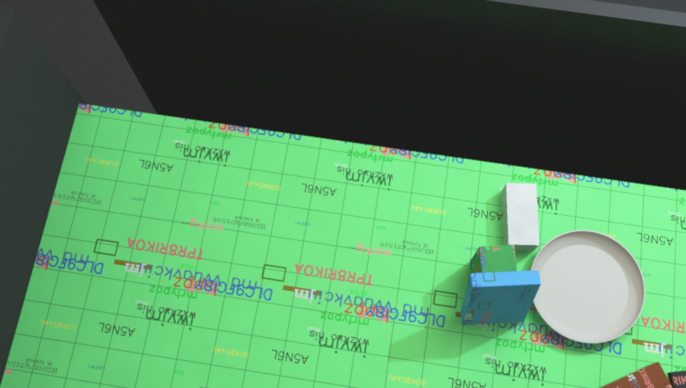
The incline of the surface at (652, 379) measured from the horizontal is 0 degrees.
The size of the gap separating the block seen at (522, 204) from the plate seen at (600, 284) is 5mm.
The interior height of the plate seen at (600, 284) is 16mm.
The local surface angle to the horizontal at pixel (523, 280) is 14 degrees.
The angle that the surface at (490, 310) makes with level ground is 76 degrees.
